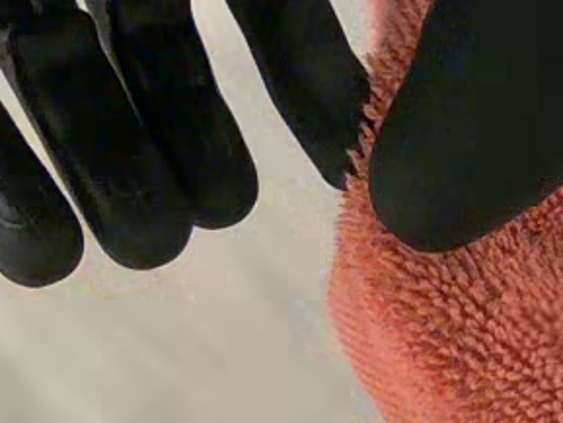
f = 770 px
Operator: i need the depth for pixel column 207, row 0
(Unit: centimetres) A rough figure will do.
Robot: ~56 cm.
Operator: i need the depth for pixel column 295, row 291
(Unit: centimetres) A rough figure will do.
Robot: ~56 cm.
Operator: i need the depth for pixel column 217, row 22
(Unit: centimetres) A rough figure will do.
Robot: ~56 cm.
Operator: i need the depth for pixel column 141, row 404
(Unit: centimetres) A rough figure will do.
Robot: ~55 cm.
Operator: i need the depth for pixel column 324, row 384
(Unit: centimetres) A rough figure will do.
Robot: ~56 cm.
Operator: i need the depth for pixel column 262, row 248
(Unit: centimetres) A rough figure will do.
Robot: ~56 cm.
